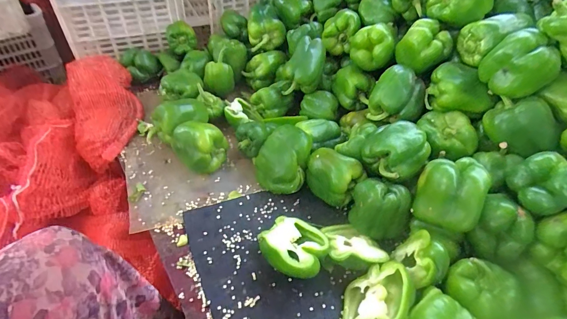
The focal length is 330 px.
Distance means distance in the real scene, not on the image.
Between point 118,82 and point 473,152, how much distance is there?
2.667 feet

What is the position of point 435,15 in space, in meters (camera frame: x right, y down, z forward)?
(0.283, -0.267, 0.616)

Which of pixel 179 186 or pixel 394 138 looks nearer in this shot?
pixel 394 138

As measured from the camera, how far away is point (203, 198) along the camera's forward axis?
1.984 ft

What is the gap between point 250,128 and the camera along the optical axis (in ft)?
2.114

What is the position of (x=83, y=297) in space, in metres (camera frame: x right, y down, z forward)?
(-0.196, 0.135, 0.325)

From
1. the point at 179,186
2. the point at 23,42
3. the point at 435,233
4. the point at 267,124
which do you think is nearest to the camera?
the point at 435,233

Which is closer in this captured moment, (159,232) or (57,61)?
(159,232)

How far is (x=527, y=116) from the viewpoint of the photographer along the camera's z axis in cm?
51.8

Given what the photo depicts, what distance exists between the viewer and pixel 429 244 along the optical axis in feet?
1.471

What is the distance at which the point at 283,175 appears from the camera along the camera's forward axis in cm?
59.3

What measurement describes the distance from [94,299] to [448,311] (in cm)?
40.4

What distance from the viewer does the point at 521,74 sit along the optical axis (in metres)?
0.490

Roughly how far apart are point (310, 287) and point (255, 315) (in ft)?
0.292

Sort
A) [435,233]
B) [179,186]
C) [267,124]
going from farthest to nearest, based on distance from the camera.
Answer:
[267,124] > [179,186] > [435,233]

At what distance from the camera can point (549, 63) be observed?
1.549ft

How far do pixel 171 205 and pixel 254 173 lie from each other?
163 mm

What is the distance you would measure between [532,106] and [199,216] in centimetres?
56.1

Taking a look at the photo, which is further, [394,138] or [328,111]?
[328,111]

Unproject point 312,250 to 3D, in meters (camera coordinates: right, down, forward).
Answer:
(0.041, 0.129, 0.469)

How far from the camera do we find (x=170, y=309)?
526 millimetres

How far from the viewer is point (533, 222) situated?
1.451 ft

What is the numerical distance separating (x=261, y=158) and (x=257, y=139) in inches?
1.88
